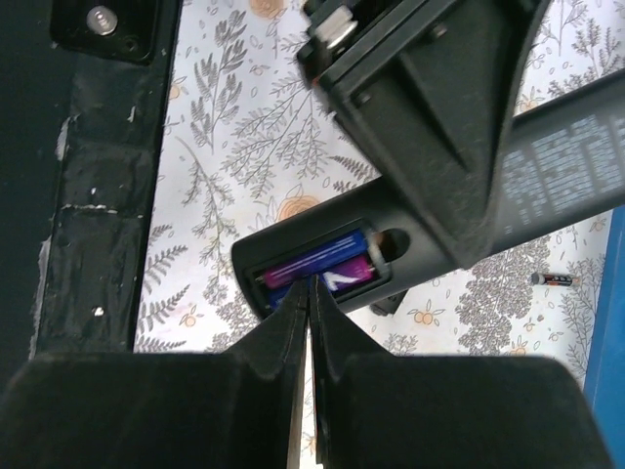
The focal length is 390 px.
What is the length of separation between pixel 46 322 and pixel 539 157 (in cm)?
32.2

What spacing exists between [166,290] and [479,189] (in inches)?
9.30

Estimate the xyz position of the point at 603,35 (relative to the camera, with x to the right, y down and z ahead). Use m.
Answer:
(0.266, -0.186, 0.348)

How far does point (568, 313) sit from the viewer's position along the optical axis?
34.7 centimetres

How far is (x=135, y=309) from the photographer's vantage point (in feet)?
0.95

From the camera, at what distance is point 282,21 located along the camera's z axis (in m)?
0.30

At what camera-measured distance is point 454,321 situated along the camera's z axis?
0.33 meters

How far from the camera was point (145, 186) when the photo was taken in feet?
0.94

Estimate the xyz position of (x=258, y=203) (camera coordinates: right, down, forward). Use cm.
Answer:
(-4.2, -2.7, 29.9)

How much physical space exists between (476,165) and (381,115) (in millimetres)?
37

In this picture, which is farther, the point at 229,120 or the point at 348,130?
the point at 229,120

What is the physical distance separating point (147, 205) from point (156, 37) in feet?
0.41

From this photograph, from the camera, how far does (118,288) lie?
286 mm

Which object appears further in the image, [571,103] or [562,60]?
[562,60]

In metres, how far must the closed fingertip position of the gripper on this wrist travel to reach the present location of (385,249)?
0.03

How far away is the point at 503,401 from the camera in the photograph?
0.03m

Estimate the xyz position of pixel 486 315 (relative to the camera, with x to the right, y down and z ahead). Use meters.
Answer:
(0.152, 0.067, 0.333)

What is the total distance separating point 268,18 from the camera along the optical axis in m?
0.30

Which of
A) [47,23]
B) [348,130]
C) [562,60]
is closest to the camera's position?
[348,130]

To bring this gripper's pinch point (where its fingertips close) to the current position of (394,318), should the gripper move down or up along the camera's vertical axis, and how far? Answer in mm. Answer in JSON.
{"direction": "down", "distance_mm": 47}

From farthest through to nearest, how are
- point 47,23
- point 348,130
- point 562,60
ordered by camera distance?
point 562,60
point 47,23
point 348,130

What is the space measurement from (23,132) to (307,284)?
260 millimetres

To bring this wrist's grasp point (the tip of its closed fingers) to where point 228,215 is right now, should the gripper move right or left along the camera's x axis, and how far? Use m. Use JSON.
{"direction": "left", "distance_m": 0.064}

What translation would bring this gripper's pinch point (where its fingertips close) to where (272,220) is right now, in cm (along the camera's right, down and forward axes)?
(-3.0, -3.4, 15.2)

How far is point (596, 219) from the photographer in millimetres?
350

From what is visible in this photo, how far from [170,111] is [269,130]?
7.5 cm

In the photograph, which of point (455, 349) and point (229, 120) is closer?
point (229, 120)
